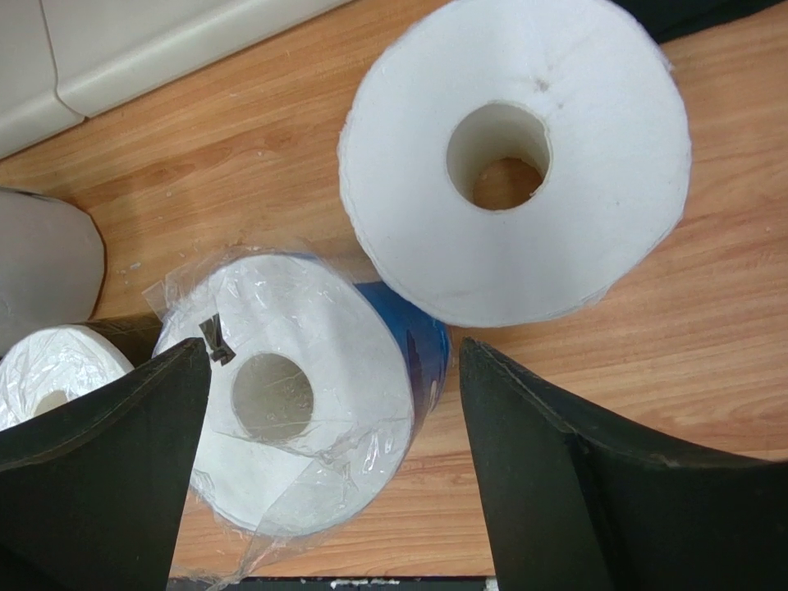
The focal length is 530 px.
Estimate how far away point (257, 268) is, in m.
0.202
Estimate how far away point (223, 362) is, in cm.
20.9
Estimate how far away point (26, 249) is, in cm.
29.7
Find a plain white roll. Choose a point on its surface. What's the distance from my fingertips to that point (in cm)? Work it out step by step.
Where the fingertips would meet: at (331, 354), depth ≈ 14.9 cm
Plain white roll: at (517, 79), depth ≈ 17.2 cm
Forward = object depth - fingertip depth = 17.2 - 14.9 = 2.3 cm
Right of the fingertips ≈ 6.1 cm
Down from the fingertips ≈ -8.7 cm
Distance = sqrt(forward^2 + right^2 + down^2) = sqrt(2.3^2 + 6.1^2 + (-8.7)^2) = 10.9 cm
